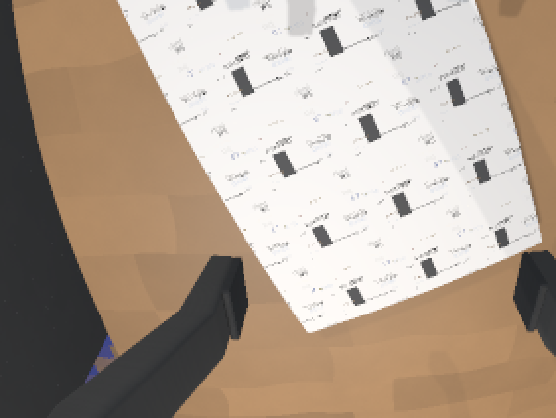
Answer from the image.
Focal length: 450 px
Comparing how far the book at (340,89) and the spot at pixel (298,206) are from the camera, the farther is the spot at pixel (298,206).
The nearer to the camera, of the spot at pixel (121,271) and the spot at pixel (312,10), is the spot at pixel (312,10).
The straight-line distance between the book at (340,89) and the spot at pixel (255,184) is 71 millimeters.
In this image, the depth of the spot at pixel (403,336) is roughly 313 millimeters.
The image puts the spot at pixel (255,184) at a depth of 249 millimeters.
